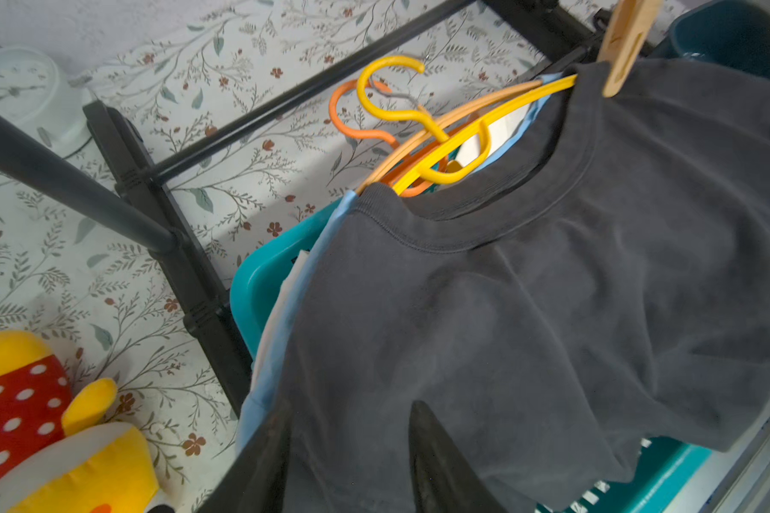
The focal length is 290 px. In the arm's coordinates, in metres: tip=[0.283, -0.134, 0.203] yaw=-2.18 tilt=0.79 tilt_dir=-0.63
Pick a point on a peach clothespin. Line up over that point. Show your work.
Peach clothespin: pixel (621, 53)
Spot straight below the gripper: (352, 377)
Offset right in the picture ~ 0.188 m
Offset up in the picture ~ 0.207 m
Picture right, in the arm's axes = (cos(yaw), sin(yaw)) = (cos(-2.18), sin(-2.18)) = (-0.572, -0.820)
Picture up, in the arm's axes = (-sin(yaw), cos(yaw)) = (0.820, -0.572)
Move = offset right * picture right + offset up * picture up = 0.188 * (-0.572, -0.820) + 0.207 * (0.820, -0.572) = (0.062, -0.273) m
Goal = tip + move = (0.283, -0.134) + (0.062, -0.273) = (0.345, -0.407) m
Length of the move = sqrt(0.062**2 + (-0.273)**2) = 0.280 m
Already lined up (within 0.02 m)? 0.280 >= 0.02, so no
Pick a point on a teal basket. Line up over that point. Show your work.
Teal basket: pixel (259, 284)
Spot straight below the gripper: (352, 377)
Offset right in the picture ~ -0.067 m
Offset up in the picture ~ 0.064 m
Picture right, in the arm's axes = (cos(yaw), sin(yaw)) = (cos(-2.18), sin(-2.18)) = (-0.572, -0.820)
Picture up, in the arm's axes = (-sin(yaw), cos(yaw)) = (0.820, -0.572)
Move = offset right * picture right + offset up * picture up = -0.067 * (-0.572, -0.820) + 0.064 * (0.820, -0.572) = (0.091, 0.018) m
Goal = tip + move = (0.283, -0.134) + (0.091, 0.018) = (0.374, -0.116) m
Length of the move = sqrt(0.091**2 + 0.018**2) = 0.093 m
Already lined up (within 0.02 m)? 0.093 >= 0.02, so no
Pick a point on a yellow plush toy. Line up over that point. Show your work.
Yellow plush toy: pixel (24, 399)
Spot straight below the gripper: (352, 377)
Offset right in the picture ~ -0.255 m
Offset up in the picture ~ -0.011 m
Picture right, in the arm's axes = (cos(yaw), sin(yaw)) = (cos(-2.18), sin(-2.18)) = (-0.572, -0.820)
Picture up, in the arm's axes = (-sin(yaw), cos(yaw)) = (0.820, -0.572)
Move = offset right * picture right + offset up * picture up = -0.255 * (-0.572, -0.820) + (-0.011) * (0.820, -0.572) = (0.137, 0.215) m
Goal = tip + move = (0.283, -0.134) + (0.137, 0.215) = (0.420, 0.081) m
Length of the move = sqrt(0.137**2 + 0.215**2) = 0.255 m
Already lined up (within 0.02 m)? 0.255 >= 0.02, so no
